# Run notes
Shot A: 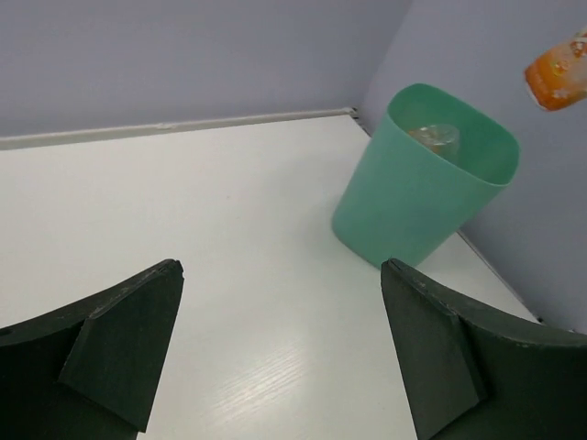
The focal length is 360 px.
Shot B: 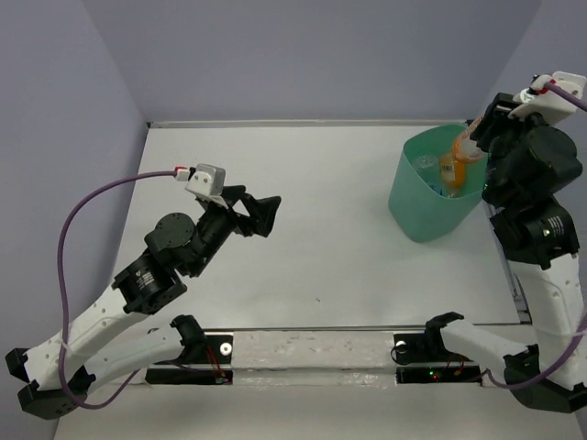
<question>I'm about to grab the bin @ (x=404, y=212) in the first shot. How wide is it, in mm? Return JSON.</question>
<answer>{"estimate_mm": 187}</answer>
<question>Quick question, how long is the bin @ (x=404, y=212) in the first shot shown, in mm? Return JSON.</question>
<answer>{"estimate_mm": 321}</answer>
